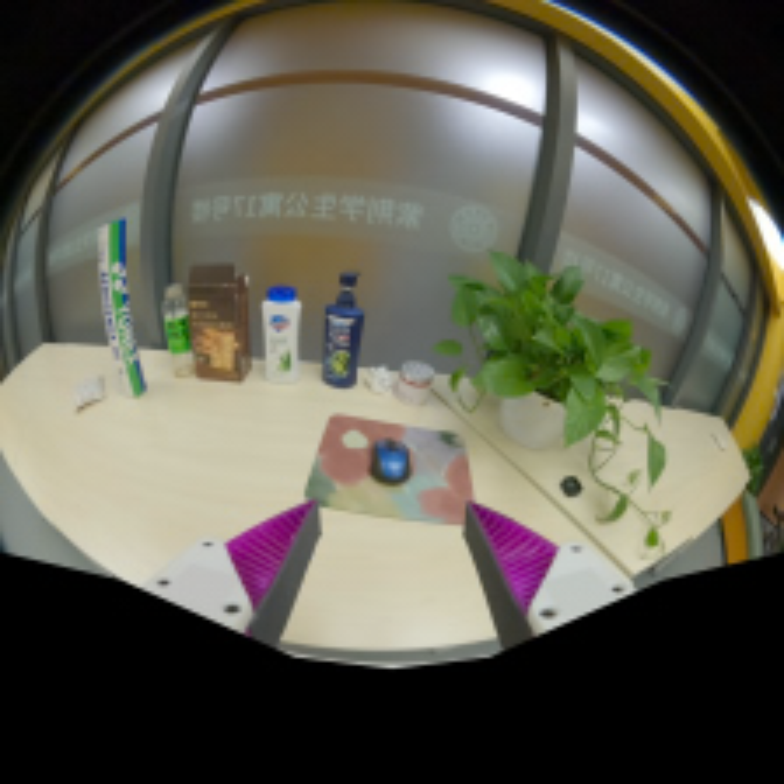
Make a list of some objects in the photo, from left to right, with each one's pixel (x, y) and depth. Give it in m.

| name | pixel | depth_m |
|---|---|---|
| green transparent bottle | [173, 306] | 0.496 |
| brown box | [218, 299] | 0.496 |
| white bottle with blue cap | [281, 309] | 0.539 |
| dark blue pump bottle | [344, 320] | 0.563 |
| small white packet | [379, 383] | 0.654 |
| blue computer mouse | [390, 460] | 0.452 |
| colorful mouse pad | [439, 488] | 0.463 |
| green potted plant | [530, 337] | 0.456 |
| small black round object | [572, 484] | 0.480 |

